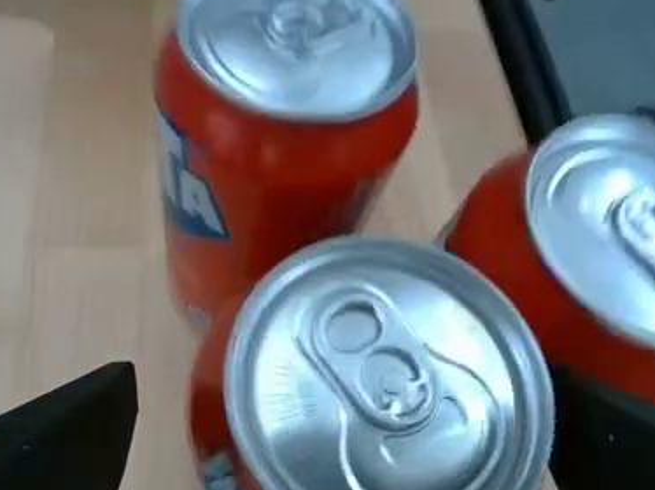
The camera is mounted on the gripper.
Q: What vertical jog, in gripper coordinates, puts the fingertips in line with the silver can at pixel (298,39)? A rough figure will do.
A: 0.07 metres up
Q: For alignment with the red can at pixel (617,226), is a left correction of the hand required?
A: no
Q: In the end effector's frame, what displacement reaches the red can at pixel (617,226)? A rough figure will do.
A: 0.06 metres right; 0.03 metres up; 0.01 metres forward
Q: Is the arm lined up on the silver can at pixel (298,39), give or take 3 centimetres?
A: no
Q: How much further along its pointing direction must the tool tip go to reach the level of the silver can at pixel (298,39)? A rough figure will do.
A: 0.04 metres
